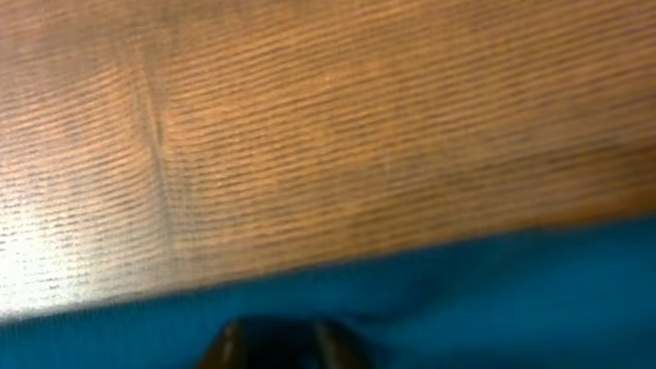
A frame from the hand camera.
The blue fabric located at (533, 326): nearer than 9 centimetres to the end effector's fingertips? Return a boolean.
true

